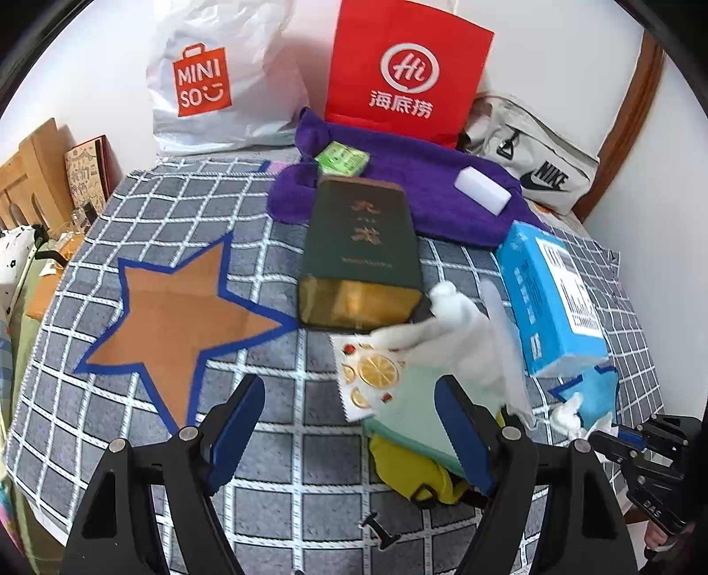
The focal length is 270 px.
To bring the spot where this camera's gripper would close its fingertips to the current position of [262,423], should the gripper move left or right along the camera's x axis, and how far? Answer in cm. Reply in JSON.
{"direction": "left", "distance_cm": 5.5}

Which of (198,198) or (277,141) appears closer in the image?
(198,198)

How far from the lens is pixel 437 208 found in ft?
1.023

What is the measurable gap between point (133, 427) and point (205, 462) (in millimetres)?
135

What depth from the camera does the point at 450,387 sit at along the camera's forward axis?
0.097 m

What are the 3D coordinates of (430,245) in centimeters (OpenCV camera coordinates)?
(8.5, -6.6, 27.5)

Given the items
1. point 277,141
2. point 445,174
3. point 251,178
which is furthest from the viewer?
point 445,174

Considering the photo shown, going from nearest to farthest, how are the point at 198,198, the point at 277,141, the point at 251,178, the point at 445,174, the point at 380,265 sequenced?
the point at 380,265 < the point at 198,198 < the point at 251,178 < the point at 277,141 < the point at 445,174

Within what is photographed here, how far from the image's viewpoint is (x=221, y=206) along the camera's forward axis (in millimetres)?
260

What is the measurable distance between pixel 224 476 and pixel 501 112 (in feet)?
1.815

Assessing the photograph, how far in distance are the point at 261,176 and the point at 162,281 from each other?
7.18 inches

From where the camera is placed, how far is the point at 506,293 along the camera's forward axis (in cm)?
26.1

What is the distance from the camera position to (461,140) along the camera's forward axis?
40.3 cm

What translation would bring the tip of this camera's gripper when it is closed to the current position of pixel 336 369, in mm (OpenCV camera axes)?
(-9, 8, 56)

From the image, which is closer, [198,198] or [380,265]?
[380,265]

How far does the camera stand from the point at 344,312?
18.3 centimetres

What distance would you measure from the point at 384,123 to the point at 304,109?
0.127m

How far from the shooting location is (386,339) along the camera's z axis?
18.6 cm

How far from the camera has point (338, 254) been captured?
16.2 centimetres

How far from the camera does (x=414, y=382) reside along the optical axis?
0.168 m

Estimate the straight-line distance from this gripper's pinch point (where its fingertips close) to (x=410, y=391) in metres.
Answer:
0.054

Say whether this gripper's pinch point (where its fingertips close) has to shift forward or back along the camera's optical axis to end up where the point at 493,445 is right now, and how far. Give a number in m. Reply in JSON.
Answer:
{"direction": "back", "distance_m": 0.066}

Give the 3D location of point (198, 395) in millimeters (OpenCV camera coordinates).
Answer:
(-102, 59, 156)

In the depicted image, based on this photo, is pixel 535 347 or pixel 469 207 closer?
pixel 535 347

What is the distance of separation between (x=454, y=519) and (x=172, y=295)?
0.910ft

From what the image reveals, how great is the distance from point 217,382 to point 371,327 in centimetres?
11.7

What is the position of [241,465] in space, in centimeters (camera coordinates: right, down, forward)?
(-6.7, 9.8, 13.8)
